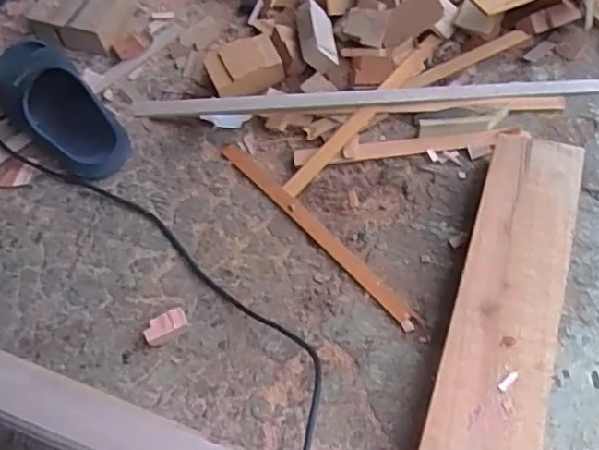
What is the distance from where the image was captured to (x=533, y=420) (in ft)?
1.986

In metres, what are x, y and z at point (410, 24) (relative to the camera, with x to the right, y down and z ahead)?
(0.173, -0.312, 0.887)

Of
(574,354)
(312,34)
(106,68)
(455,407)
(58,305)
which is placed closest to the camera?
(455,407)

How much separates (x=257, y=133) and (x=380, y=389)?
429 millimetres

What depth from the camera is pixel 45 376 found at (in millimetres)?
583

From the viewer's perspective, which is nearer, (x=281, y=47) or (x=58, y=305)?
(x=58, y=305)

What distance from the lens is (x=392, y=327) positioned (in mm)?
740

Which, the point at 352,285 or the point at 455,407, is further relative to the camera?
the point at 352,285

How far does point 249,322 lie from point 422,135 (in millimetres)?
374

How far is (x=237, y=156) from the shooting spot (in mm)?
899

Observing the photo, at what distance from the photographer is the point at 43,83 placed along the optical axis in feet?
2.845

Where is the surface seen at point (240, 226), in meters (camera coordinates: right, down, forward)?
(-0.082, 0.002, 0.838)

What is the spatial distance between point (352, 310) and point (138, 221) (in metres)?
0.324

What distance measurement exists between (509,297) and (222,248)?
1.260 ft

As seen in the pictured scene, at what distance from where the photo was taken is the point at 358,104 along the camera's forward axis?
2.858 feet

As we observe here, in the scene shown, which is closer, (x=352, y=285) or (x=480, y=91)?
(x=352, y=285)

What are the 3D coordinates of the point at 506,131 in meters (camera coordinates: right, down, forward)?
(0.306, -0.138, 0.837)

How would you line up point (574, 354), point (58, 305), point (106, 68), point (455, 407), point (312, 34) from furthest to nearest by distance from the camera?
point (106, 68) > point (312, 34) > point (58, 305) > point (574, 354) > point (455, 407)

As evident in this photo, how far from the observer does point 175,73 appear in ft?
3.193

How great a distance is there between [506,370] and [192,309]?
1.298ft

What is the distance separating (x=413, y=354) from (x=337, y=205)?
249 mm

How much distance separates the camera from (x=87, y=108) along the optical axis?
0.868 metres

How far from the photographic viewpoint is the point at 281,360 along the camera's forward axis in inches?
29.13
